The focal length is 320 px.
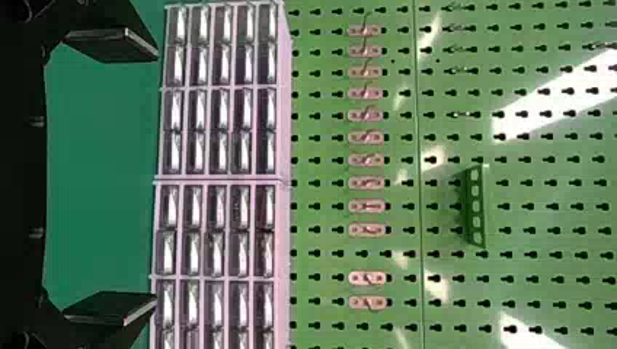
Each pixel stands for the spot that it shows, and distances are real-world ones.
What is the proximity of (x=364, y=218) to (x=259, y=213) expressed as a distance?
9.56 inches

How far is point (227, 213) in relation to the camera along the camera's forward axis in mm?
532

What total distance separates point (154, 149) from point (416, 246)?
1.786 ft

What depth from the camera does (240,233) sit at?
1.717 ft

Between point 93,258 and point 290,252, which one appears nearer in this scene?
point 93,258

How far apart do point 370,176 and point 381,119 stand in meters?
0.128

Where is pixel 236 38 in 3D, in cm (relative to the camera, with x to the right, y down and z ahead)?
(-13.2, -25.0, 56.3)

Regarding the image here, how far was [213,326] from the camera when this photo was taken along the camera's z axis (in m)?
0.519

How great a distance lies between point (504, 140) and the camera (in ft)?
2.200

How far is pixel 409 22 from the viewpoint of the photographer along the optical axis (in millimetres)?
707

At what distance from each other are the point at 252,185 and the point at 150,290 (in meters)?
0.252

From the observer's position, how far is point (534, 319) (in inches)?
24.68

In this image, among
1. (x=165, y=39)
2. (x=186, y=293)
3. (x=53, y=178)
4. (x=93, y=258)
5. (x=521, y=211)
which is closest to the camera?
(x=53, y=178)

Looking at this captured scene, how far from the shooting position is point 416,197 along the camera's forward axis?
0.667 metres

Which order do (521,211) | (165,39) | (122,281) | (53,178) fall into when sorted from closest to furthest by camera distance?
(53,178)
(122,281)
(165,39)
(521,211)

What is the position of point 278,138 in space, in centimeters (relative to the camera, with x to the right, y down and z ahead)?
(-5.4, -6.7, 54.8)

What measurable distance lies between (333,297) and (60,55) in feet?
1.958

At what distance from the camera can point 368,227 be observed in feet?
2.176

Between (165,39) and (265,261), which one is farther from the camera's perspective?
(165,39)

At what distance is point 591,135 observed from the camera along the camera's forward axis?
0.662 m

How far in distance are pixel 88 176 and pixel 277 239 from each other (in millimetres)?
284

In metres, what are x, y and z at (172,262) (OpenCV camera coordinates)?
(-0.233, 0.144, 0.530)

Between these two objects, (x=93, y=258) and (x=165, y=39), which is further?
(x=165, y=39)
